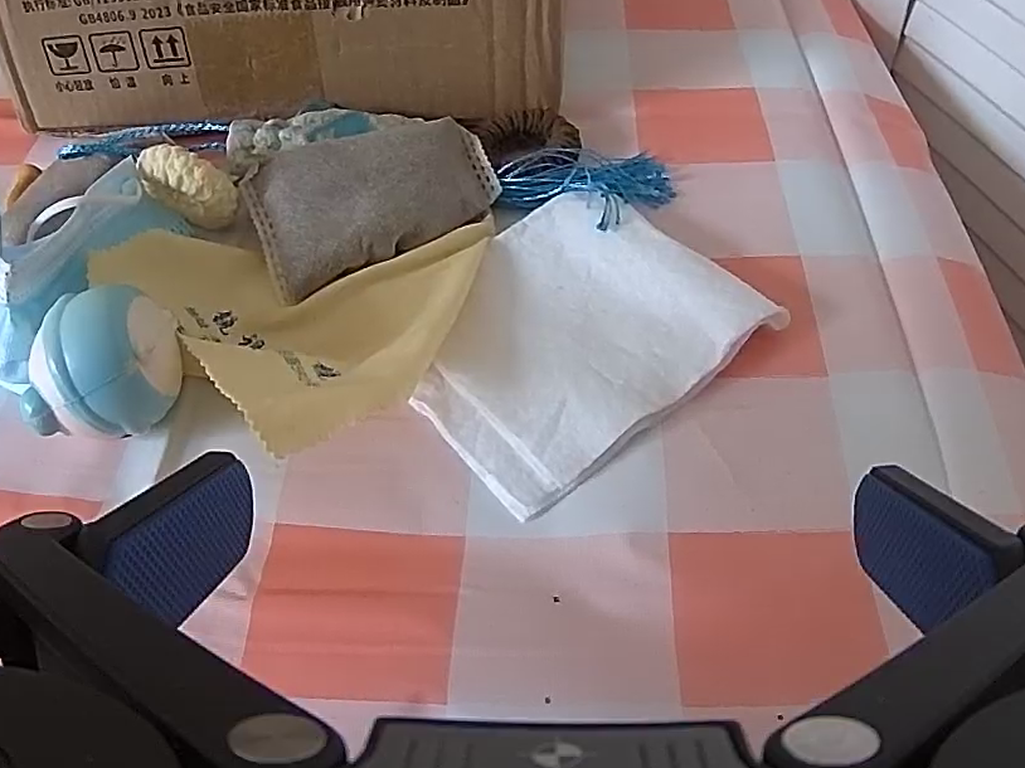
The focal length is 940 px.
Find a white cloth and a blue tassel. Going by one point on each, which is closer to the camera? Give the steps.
White cloth: pixel (584, 327), depth ≈ 29.4 cm
Blue tassel: pixel (542, 174), depth ≈ 34.7 cm
Comparison: 29.4 < 34.7
Closer to the camera: white cloth
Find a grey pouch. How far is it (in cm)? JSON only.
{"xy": [339, 208], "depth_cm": 31.7}
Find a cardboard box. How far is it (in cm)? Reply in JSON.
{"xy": [416, 14], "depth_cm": 34.7}
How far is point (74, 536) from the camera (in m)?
0.094
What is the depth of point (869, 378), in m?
0.287
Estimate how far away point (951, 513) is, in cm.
11.8
